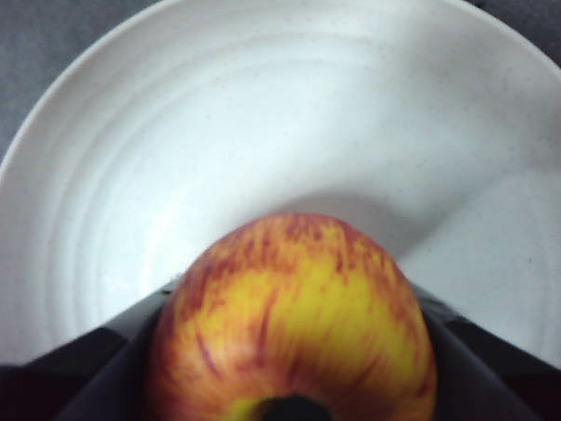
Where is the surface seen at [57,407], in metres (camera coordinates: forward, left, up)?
(0.073, 0.038, -0.034)

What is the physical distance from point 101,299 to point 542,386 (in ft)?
0.406

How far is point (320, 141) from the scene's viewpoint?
132 mm

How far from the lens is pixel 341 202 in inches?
5.52

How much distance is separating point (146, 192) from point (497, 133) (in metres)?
0.112

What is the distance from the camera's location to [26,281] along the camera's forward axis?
5.13 inches

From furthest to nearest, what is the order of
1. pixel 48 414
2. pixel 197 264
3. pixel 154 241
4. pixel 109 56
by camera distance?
1. pixel 154 241
2. pixel 109 56
3. pixel 197 264
4. pixel 48 414

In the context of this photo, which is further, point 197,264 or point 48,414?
point 197,264

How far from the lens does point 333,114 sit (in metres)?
0.130

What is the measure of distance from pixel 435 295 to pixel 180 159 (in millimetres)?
95

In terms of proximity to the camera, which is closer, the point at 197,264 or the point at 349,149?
the point at 197,264

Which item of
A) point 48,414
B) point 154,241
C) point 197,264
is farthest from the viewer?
point 154,241

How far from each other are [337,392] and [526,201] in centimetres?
9.8

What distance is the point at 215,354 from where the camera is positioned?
78mm

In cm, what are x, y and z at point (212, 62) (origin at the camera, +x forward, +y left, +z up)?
(12.5, 2.0, 4.4)

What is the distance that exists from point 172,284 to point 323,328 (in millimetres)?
63

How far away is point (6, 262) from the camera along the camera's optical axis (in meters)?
0.126

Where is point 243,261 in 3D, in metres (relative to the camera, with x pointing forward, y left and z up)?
(0.085, 0.008, -0.010)

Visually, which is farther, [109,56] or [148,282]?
[148,282]

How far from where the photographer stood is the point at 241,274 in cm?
8.3

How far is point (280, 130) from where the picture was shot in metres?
0.132

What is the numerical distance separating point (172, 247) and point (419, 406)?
0.093m

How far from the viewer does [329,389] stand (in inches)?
3.02
